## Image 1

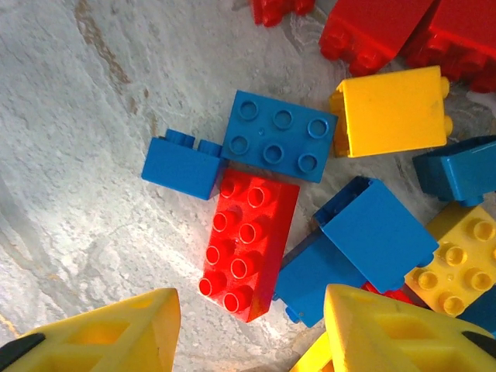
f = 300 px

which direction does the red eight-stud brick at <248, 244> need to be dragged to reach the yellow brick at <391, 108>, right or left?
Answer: right
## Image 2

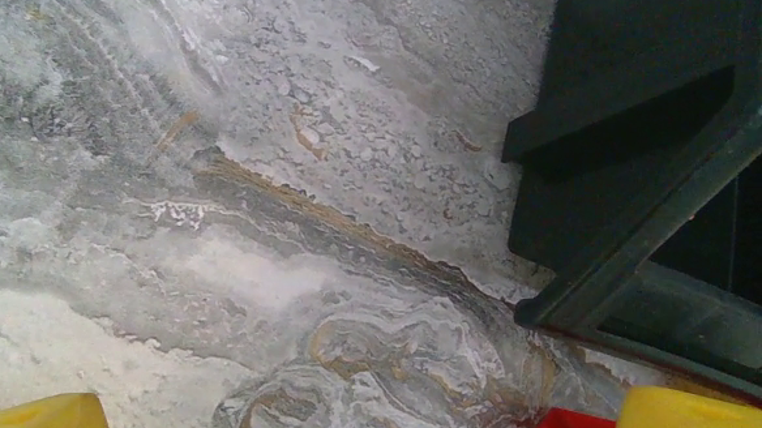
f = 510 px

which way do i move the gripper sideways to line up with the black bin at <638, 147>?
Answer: right
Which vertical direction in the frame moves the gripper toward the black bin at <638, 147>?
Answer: up
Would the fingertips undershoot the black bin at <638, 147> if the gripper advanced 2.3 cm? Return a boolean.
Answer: True
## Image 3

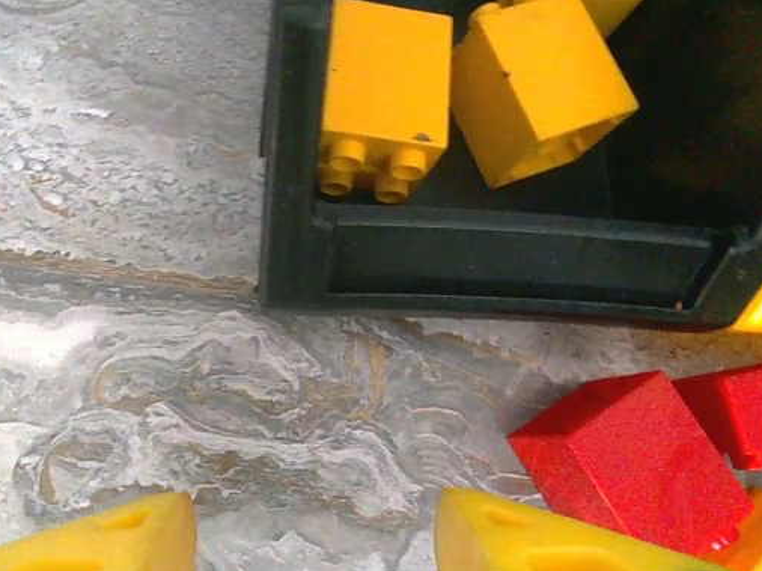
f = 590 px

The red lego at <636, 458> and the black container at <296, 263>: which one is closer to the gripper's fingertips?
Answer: black container
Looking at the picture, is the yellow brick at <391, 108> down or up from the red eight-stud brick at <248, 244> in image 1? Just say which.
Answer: up
